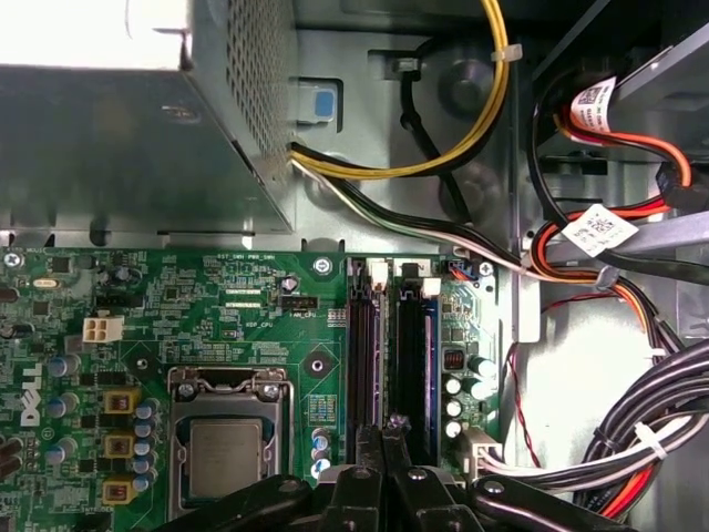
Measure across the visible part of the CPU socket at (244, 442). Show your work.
True size ~ 5.0 cm
Edges: (171, 443), (292, 442)
Size in pixels = sqrt((292 - 171)**2 + (443 - 442)**2) = 121 px
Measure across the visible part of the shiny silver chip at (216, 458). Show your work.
True size ~ 3.0 cm
Edges: (188, 458), (260, 458)
Size in pixels = 260 - 188 = 72 px
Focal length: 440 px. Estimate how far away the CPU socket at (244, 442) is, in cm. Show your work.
Depth = focal length * true size / size in pixels = 440 * 5.0 / 121 = 18.2 cm
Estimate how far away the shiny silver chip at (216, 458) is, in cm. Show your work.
Depth = focal length * true size / size in pixels = 440 * 3.0 / 72 = 18.3 cm
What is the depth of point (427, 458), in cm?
17.4
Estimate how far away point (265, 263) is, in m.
0.193
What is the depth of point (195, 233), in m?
0.197
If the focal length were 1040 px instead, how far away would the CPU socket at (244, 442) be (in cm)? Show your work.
Depth = focal length * true size / size in pixels = 1040 * 5.0 / 121 = 43.0 cm
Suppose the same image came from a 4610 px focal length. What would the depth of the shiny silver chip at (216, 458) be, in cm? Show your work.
Depth = focal length * true size / size in pixels = 4610 * 3.0 / 72 = 192.1 cm
